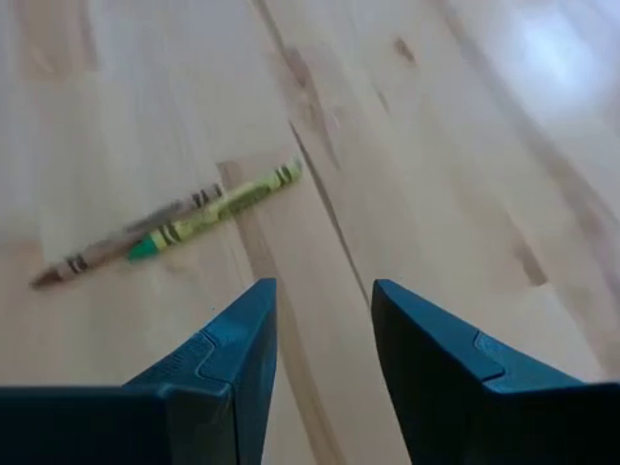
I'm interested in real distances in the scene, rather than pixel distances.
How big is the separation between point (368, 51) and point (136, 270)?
0.181 meters

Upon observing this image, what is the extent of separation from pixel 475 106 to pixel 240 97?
13.3 centimetres

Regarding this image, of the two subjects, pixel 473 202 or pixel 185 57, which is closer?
pixel 473 202

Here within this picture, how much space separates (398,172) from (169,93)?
0.130 m

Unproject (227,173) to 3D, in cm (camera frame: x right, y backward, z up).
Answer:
(-4.1, -21.1, 2.9)

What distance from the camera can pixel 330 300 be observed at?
0.622 feet

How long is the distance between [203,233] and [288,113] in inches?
3.22

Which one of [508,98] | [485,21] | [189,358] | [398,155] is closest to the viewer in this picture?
[189,358]

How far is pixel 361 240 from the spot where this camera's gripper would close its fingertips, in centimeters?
9.6

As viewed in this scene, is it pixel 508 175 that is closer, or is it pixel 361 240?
pixel 361 240

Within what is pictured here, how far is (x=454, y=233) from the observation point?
208 mm

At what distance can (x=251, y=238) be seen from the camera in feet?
0.650

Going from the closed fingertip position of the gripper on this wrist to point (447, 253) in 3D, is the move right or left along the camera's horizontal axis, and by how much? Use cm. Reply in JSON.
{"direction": "right", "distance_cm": 5.9}

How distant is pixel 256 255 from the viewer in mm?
195

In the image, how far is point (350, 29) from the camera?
0.259 m

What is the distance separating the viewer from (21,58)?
0.228m

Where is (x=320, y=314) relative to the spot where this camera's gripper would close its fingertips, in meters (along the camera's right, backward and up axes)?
(-0.002, -0.077, -0.018)

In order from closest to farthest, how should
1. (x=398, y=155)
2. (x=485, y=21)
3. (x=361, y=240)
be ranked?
(x=361, y=240), (x=398, y=155), (x=485, y=21)

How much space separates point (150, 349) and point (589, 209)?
224 mm

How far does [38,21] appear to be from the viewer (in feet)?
0.789

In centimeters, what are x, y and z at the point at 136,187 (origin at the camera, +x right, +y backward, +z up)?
(-8.5, -20.3, 2.2)

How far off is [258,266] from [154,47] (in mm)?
147

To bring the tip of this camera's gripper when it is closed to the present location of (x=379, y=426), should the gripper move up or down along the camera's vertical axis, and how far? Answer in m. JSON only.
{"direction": "down", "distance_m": 0.060}

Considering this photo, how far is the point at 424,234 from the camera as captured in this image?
207mm

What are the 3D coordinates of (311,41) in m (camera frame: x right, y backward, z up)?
(0.001, -0.251, 0.114)

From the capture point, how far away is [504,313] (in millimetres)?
195
